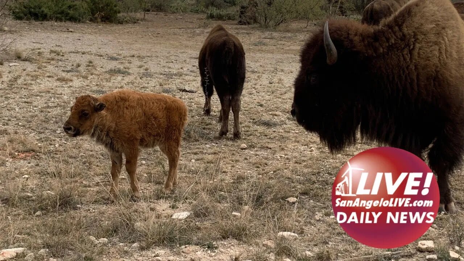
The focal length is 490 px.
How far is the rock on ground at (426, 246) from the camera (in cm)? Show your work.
Endpoints: (416, 246), (434, 245)
Physical span ≈ 14.1 cm
Apparent span = √((434 − 416)² + (246 − 245)²) = 18 px
Distance = focal length × physical span / apparent span = 490 × 14.1 / 18 = 383.8 cm
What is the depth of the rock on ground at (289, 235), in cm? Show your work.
Endpoints: (277, 234), (298, 235)
Physical span ≈ 17.8 cm
Apparent span = √((298 − 277)² + (235 − 234)²) = 21 px
Distance = focal length × physical span / apparent span = 490 × 17.8 / 21 = 415.3 cm
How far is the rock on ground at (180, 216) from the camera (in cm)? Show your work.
Endpoints: (171, 217), (190, 214)
Physical span ≈ 18.3 cm
Apparent span = √((190 − 171)² + (217 − 214)²) = 19 px
Distance = focal length × physical span / apparent span = 490 × 18.3 / 19 = 471.9 cm
